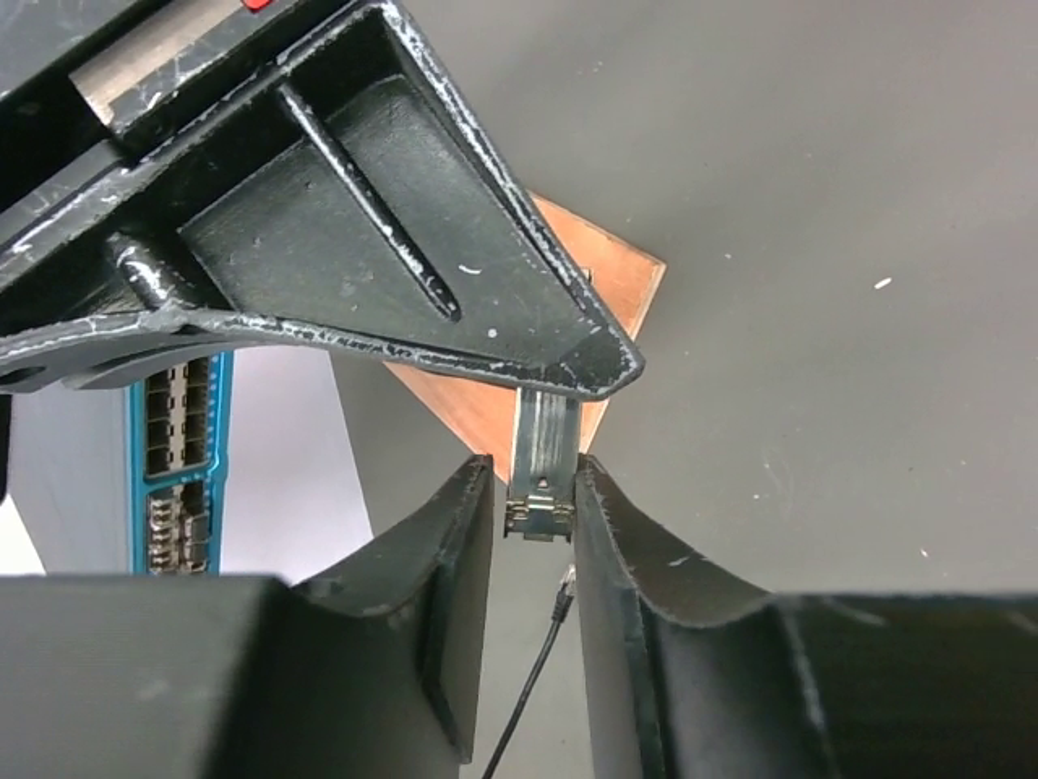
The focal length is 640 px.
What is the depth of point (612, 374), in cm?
12.0
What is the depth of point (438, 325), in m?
0.120
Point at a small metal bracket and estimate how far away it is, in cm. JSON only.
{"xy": [545, 450], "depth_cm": 12.9}
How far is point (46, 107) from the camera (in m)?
0.104
